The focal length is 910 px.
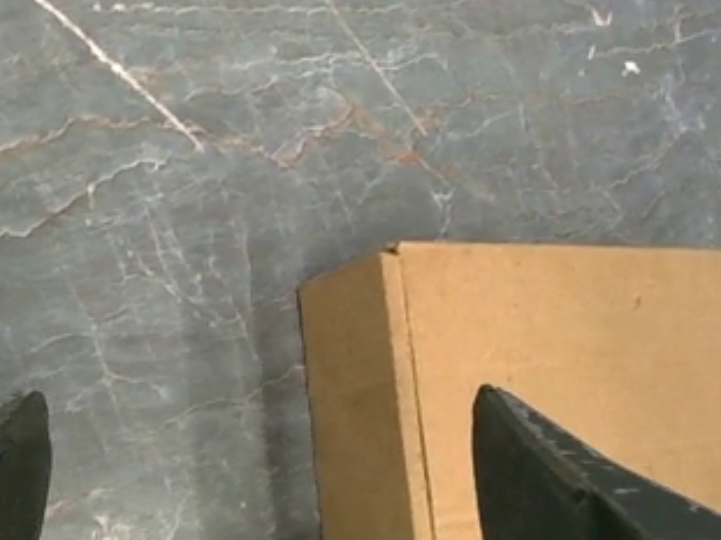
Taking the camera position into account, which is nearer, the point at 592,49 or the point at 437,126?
the point at 437,126

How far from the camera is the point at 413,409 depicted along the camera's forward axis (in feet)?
0.796

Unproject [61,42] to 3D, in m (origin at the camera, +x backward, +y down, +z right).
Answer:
(-0.264, -0.067, -0.089)

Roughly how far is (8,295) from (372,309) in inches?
3.93

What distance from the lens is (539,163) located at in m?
0.362

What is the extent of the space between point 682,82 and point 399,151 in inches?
6.55

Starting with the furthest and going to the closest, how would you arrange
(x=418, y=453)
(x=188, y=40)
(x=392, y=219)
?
1. (x=392, y=219)
2. (x=188, y=40)
3. (x=418, y=453)

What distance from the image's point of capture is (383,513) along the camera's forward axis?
9.71 inches

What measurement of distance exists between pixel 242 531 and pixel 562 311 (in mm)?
115

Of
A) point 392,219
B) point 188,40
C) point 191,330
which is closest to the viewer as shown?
point 191,330

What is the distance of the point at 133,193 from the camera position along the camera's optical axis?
0.267m

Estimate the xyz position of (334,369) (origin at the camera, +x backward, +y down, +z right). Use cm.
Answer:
(-26.9, 3.0, -0.8)

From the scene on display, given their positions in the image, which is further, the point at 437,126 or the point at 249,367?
the point at 437,126

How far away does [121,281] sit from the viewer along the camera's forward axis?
0.259 m

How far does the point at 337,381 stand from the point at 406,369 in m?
0.032

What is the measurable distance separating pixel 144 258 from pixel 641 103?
0.238 m

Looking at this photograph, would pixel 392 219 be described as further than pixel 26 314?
Yes

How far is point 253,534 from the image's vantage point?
264 mm

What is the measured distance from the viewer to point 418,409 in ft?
0.797

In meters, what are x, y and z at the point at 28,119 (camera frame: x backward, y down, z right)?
(-0.254, -0.043, -0.095)

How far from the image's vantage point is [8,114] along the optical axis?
0.251 m

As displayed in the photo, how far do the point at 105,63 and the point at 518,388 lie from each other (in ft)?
0.508

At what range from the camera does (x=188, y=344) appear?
266 mm
